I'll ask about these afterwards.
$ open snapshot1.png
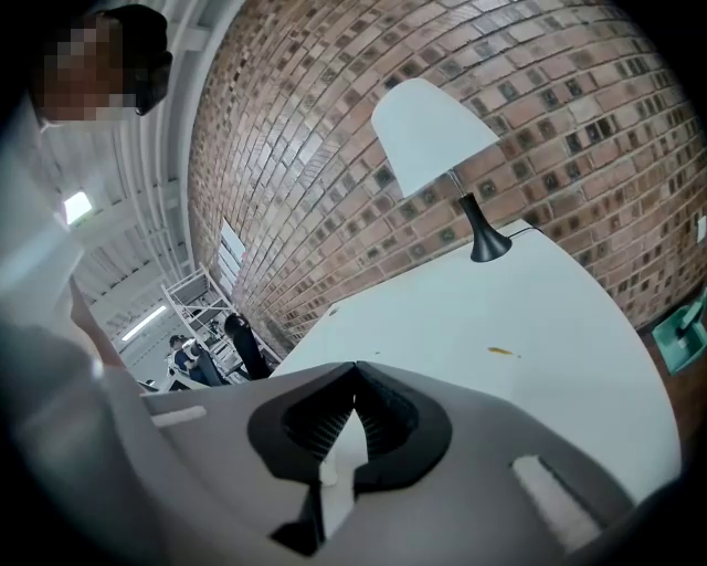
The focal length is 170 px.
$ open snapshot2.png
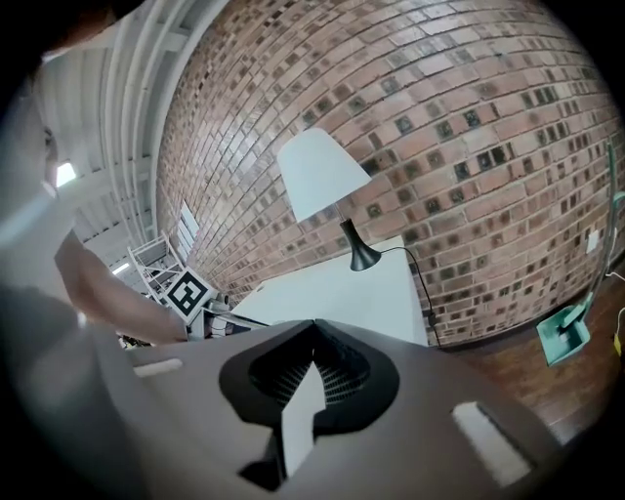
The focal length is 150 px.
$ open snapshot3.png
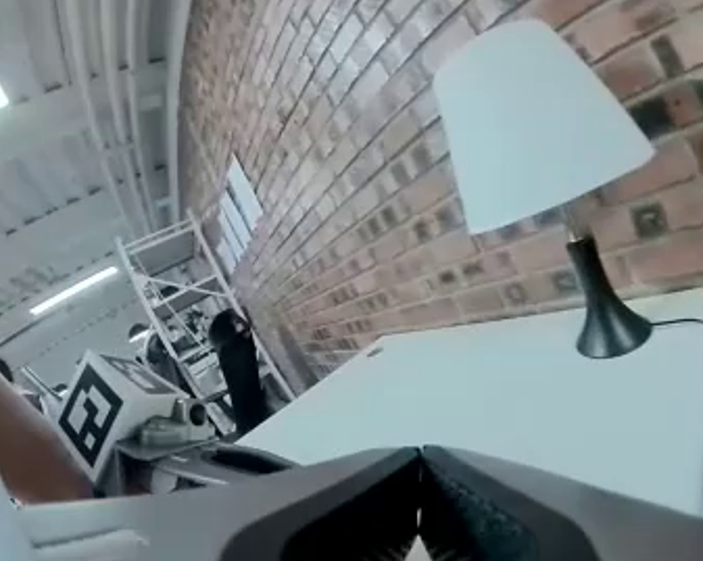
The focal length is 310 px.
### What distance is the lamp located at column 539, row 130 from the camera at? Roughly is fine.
21 cm.

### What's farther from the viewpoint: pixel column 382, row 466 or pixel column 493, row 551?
Pixel column 382, row 466.

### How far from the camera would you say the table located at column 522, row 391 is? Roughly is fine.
32 cm.

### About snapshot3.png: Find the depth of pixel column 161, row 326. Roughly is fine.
225 cm.

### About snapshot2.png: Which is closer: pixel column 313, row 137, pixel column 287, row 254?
Pixel column 313, row 137.

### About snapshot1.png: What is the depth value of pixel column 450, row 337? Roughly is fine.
21 cm.

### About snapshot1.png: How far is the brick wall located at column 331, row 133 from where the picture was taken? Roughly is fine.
41 cm.

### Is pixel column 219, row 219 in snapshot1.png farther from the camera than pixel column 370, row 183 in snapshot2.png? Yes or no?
Yes.

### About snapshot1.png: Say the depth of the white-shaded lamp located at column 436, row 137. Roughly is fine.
19 cm.

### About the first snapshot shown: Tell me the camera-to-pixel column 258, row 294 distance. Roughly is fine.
129 cm.

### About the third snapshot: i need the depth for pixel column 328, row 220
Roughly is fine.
92 cm.

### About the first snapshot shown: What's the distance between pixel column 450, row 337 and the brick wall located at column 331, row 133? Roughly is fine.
62 cm.

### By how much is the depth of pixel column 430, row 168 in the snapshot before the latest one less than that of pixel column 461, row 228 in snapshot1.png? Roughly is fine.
9 cm.

